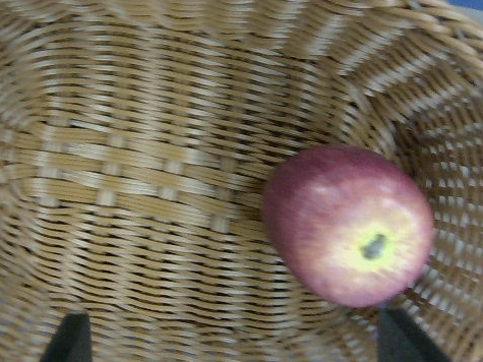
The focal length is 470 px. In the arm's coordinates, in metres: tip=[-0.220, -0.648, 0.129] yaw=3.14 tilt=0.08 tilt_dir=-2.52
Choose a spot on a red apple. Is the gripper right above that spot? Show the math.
Red apple: at (349, 222)
Going straight down, the gripper lands at: (204, 240)
Offset right in the image ~ 0.060 m
Offset up in the image ~ 0.021 m
Image right, in the arm's axes = (cos(yaw), sin(yaw)) = (cos(3.14), sin(3.14)) = (-1.000, 0.002)
Image up, in the arm's axes = (-sin(yaw), cos(yaw)) = (-0.002, -1.000)
Move = offset right * image right + offset up * image up = 0.060 * (-1.000, 0.002) + 0.021 * (-0.002, -1.000) = (-0.060, -0.021) m
New position = tip + move = (-0.220, -0.648) + (-0.060, -0.021) = (-0.280, -0.669) m
Length of the move = sqrt((-0.060)**2 + (-0.021)**2) = 0.064 m
Lined up (within 0.02 m)? 0.064 >= 0.02, so no
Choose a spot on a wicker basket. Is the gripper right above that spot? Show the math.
Wicker basket: at (96, 79)
Going straight down, the gripper lands at: (204, 240)
Offset right in the image ~ -0.057 m
Offset up in the image ~ 0.092 m
Image right, in the arm's axes = (cos(yaw), sin(yaw)) = (cos(3.14), sin(3.14)) = (-1.000, 0.002)
Image up, in the arm's axes = (-sin(yaw), cos(yaw)) = (-0.002, -1.000)
Move = offset right * image right + offset up * image up = -0.057 * (-1.000, 0.002) + 0.092 * (-0.002, -1.000) = (0.057, -0.092) m
New position = tip + move = (-0.220, -0.648) + (0.057, -0.092) = (-0.163, -0.740) m
Length of the move = sqrt(0.057**2 + (-0.092)**2) = 0.108 m
Lined up (within 0.02 m)? 0.108 >= 0.02, so no
